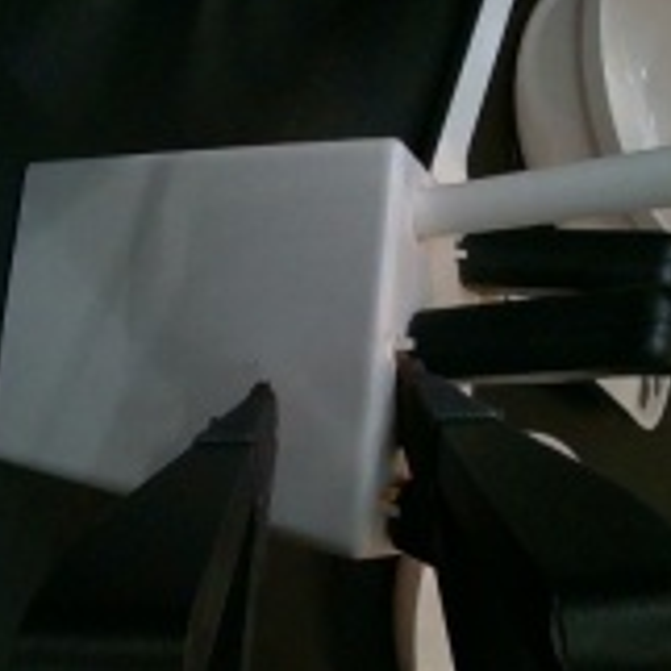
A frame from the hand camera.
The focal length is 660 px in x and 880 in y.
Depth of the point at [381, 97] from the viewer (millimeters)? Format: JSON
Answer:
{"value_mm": 288}
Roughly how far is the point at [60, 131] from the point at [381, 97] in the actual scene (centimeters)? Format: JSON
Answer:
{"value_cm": 14}
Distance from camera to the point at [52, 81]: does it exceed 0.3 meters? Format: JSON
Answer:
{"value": false}
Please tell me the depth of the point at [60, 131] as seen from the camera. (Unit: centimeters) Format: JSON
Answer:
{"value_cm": 22}
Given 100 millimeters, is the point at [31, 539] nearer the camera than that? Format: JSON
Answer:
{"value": false}
